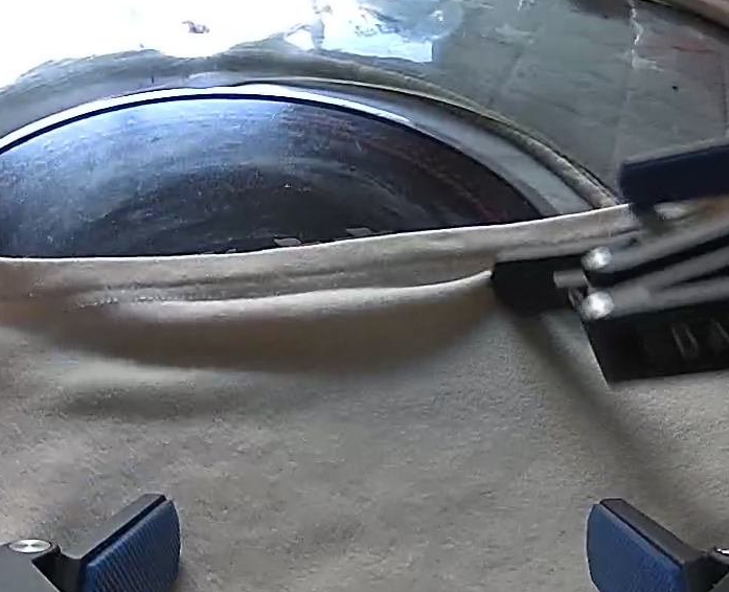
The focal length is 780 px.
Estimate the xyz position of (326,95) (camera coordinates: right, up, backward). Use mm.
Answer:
(-16, 85, -323)

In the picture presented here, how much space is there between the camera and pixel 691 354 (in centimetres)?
14.7

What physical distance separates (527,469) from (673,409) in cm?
5.0

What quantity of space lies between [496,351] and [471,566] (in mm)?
68

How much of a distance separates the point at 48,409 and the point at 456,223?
0.488ft

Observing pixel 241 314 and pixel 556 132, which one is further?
pixel 556 132

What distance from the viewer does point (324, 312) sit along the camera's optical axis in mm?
213

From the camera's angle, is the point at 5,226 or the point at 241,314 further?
the point at 5,226

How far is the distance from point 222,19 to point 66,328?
22.8 cm

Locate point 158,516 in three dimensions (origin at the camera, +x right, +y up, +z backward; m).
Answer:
(-0.038, -0.040, -0.135)

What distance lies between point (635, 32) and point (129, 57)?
296 millimetres

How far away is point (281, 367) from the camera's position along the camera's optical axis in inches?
7.87

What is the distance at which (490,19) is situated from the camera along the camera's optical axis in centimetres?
41.4

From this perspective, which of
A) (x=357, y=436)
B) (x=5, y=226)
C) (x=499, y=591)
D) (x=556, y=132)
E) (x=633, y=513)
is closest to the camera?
(x=633, y=513)

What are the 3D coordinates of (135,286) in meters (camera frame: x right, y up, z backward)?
(-0.064, 0.003, -0.212)

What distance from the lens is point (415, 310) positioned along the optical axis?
0.22 m

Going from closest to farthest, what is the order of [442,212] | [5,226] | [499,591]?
[499,591]
[5,226]
[442,212]

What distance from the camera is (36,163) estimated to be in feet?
0.86

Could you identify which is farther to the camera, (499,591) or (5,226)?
(5,226)

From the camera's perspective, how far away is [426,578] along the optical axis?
158 mm

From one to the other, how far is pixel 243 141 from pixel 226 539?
16.9 cm

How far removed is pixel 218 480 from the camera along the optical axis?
171 millimetres

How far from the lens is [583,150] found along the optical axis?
313 millimetres
